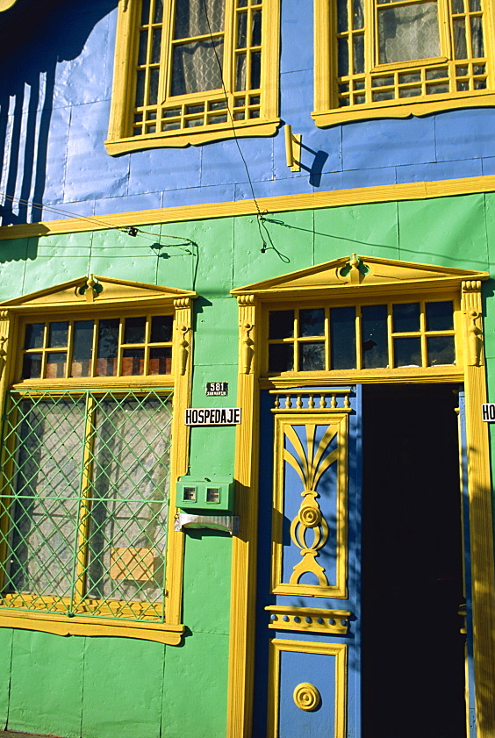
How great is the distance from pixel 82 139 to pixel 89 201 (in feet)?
2.40

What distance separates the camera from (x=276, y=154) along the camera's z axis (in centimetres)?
636

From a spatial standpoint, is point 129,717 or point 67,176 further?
point 67,176

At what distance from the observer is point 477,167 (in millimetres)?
5773

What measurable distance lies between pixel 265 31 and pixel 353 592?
213 inches

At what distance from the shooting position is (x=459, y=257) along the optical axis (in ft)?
18.6

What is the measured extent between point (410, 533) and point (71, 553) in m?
3.97

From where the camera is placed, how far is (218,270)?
6322mm

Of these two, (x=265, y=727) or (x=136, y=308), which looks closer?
(x=265, y=727)

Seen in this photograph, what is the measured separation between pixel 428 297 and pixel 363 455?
1.50m

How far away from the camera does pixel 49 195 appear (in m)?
7.12

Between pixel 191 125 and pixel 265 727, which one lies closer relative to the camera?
pixel 265 727

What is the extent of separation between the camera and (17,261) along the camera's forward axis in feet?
23.3

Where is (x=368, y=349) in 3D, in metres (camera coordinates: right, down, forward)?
(1.07, -0.17, 5.94)

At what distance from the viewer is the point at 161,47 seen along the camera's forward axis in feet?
23.5

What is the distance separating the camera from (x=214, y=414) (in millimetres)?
6072

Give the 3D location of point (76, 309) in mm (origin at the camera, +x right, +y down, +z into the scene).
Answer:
(-1726, -605, 6820)

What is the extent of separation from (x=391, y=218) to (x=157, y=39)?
3.49 m

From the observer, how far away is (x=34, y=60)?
7494 millimetres

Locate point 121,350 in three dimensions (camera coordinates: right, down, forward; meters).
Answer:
(-1.24, -0.18, 6.67)

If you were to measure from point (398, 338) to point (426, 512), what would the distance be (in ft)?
10.2
